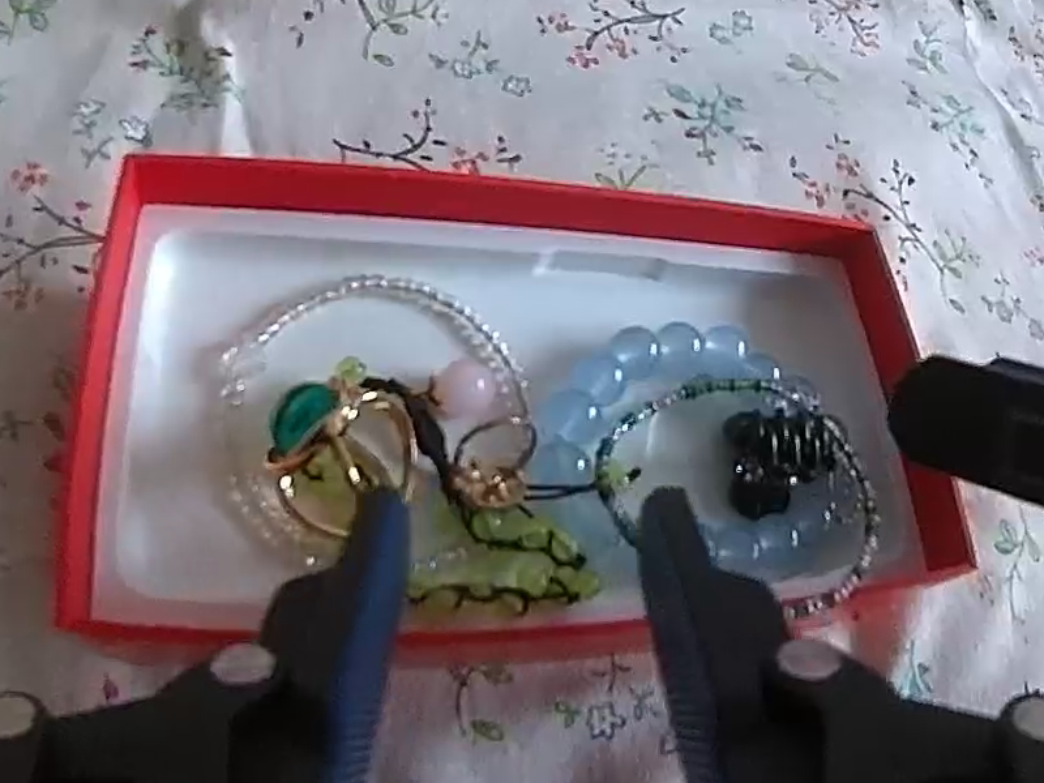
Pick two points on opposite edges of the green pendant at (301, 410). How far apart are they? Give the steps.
Real span ≈ 1.5 cm
Edge pixels: (271, 445), (325, 384)
Span in the image = √((325 - 271)² + (445 - 384)²) = 81 px
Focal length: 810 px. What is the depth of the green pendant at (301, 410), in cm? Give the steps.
Distance = focal length × real span / span in the image = 810 × 1.5 / 81 = 15.0 cm
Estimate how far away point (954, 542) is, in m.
0.156
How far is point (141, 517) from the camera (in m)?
0.129
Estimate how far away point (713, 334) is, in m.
0.179
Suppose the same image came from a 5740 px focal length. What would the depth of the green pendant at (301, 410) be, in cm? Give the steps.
Distance = focal length × real span / span in the image = 5740 × 1.5 / 81 = 106.3 cm
